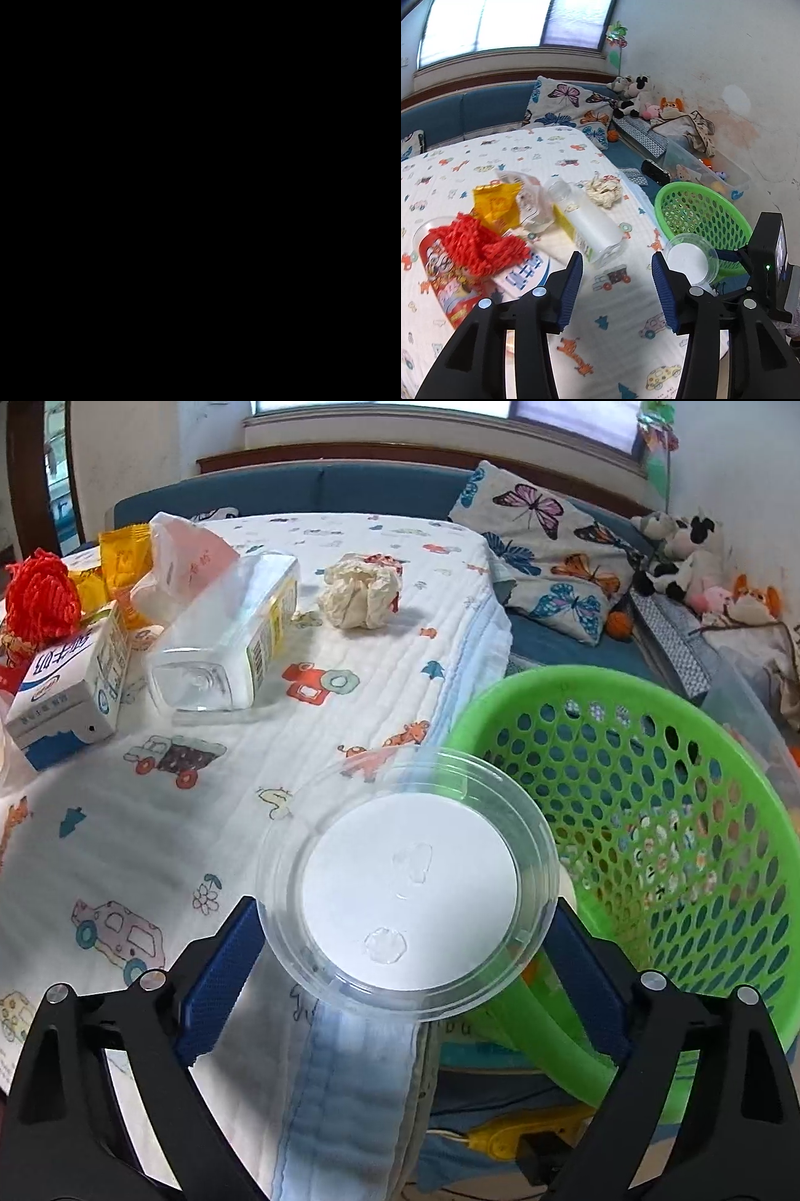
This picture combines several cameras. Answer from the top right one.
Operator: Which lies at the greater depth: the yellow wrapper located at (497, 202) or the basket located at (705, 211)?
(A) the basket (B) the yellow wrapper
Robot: A
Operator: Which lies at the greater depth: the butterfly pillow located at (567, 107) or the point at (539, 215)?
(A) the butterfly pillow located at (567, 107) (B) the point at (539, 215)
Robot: A
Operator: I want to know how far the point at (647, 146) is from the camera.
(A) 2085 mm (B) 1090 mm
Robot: B
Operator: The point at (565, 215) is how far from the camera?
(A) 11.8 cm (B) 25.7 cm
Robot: B
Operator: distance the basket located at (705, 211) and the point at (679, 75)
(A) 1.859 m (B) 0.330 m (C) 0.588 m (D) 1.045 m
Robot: D
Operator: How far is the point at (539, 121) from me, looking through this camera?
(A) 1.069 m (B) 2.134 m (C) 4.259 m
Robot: A
